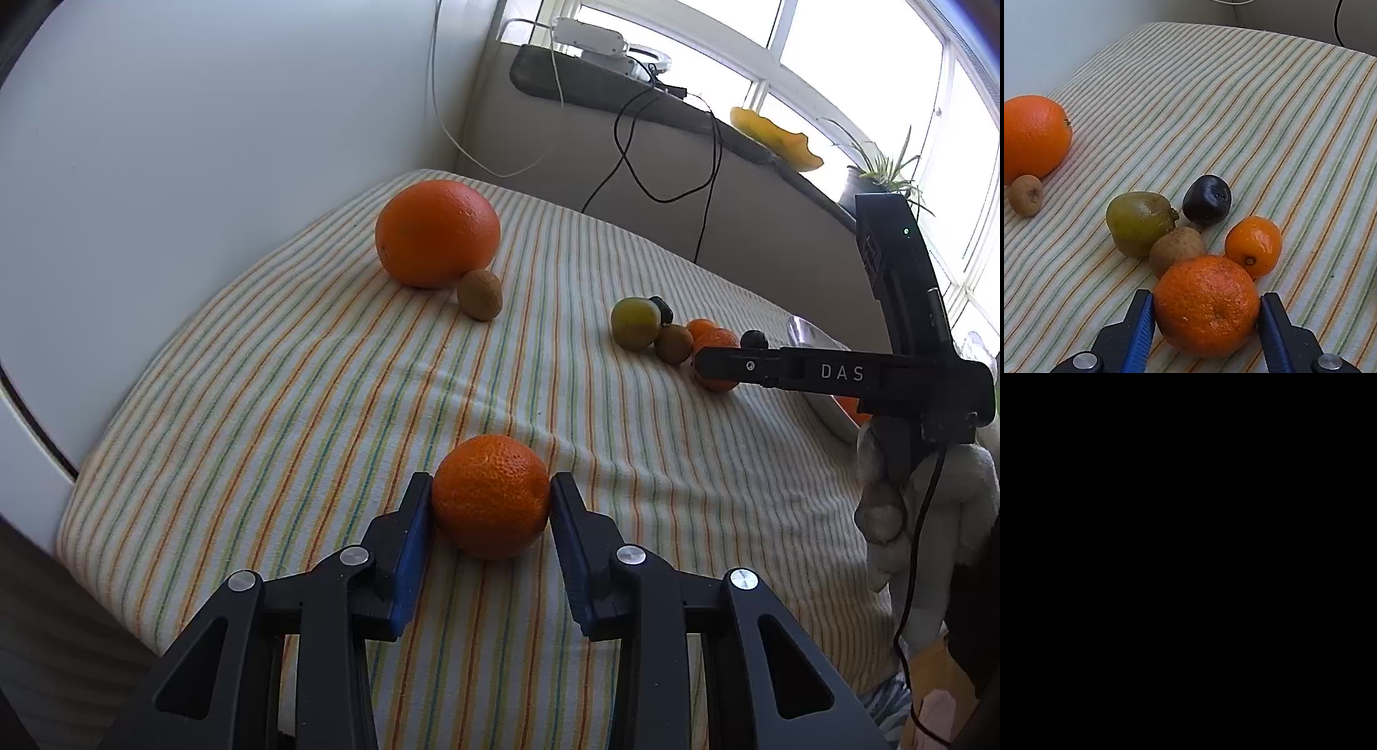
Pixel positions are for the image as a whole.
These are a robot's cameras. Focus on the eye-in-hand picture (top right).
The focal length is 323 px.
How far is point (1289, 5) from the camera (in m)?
0.387
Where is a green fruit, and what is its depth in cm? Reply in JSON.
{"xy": [1140, 222], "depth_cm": 14.4}
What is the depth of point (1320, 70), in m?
0.208
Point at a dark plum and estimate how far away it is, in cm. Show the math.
Location: (1206, 198)
Edge pixels: (1189, 220), (1226, 183)
Apparent size = √((1226 − 1189)² + (220 − 183)²) = 52 px
Real size ≈ 2.6 cm
Distance = focal length × real size ÷ apparent size = 323 × 2.6 ÷ 52 = 16.2 cm
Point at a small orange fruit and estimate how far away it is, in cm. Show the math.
Location: (1253, 246)
Edge pixels: (1234, 226), (1277, 262)
Apparent size = √((1277 − 1234)² + (262 − 226)²) = 56 px
Real size ≈ 2.3 cm
Distance = focal length × real size ÷ apparent size = 323 × 2.3 ÷ 56 = 13.3 cm
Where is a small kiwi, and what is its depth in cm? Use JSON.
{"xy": [1025, 195], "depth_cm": 18.8}
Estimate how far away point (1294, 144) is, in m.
0.175
